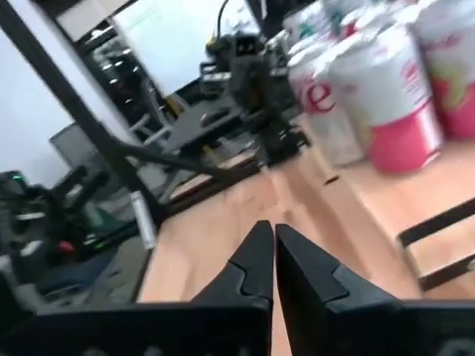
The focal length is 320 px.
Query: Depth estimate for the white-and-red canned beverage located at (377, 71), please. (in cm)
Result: Approximately 24.5 centimeters.
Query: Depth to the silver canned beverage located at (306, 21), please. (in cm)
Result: Its depth is about 39.2 centimeters.
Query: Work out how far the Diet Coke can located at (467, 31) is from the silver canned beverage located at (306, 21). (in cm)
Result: The distance is about 20.4 centimeters.
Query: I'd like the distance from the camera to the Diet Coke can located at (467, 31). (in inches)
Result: 9.0 inches from the camera.
